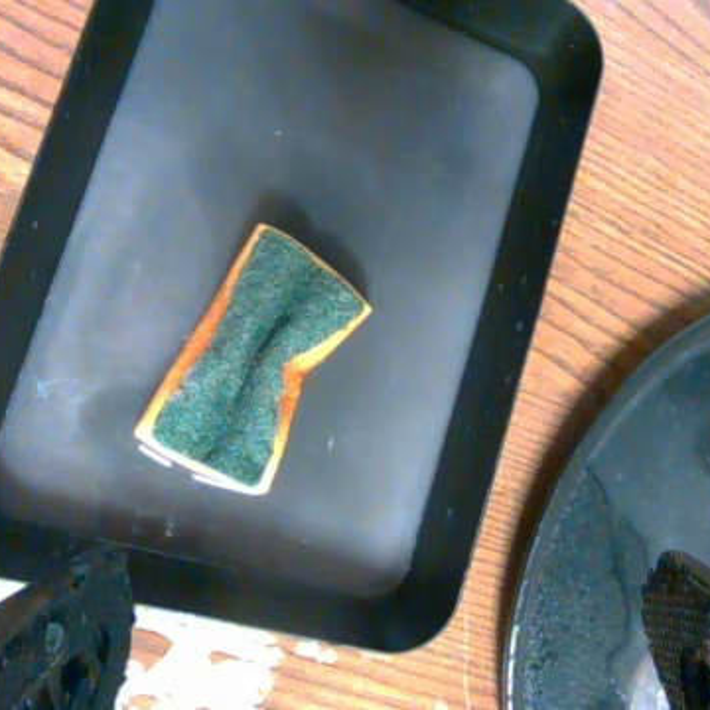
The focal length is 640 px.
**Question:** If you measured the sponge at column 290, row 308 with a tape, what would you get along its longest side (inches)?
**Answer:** I'd say 3.6 in.

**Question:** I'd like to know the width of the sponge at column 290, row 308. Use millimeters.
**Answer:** About 44 mm.

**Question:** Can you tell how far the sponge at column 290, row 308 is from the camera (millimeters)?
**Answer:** Estimated at 238 mm.

